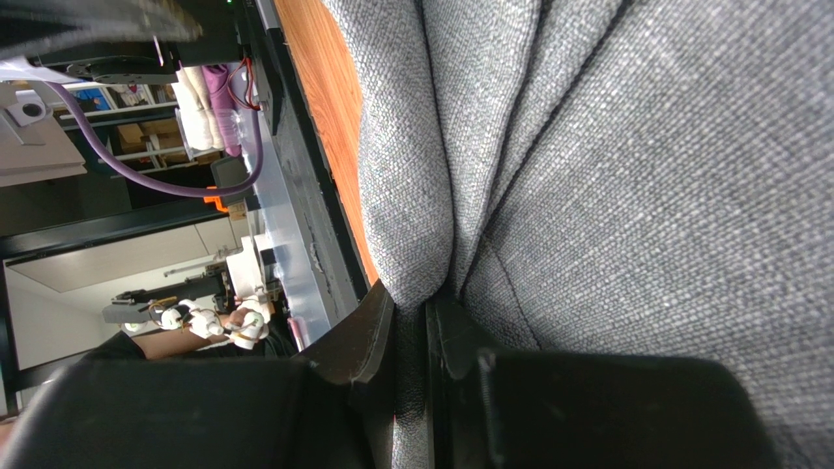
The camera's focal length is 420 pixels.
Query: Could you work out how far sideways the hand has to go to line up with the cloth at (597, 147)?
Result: right 3.5 cm
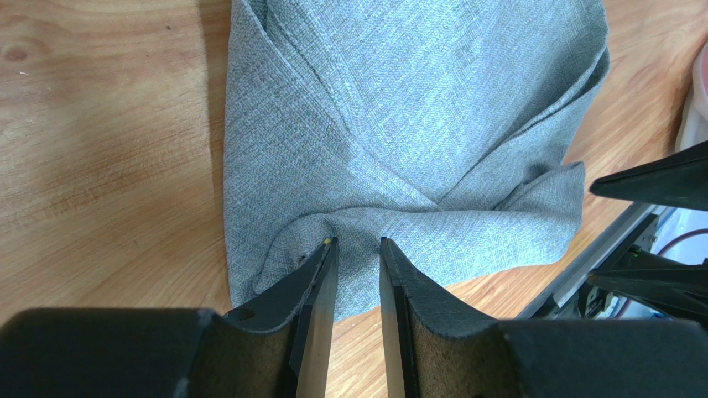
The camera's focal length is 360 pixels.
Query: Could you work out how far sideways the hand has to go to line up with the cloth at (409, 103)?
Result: right 2.4 cm
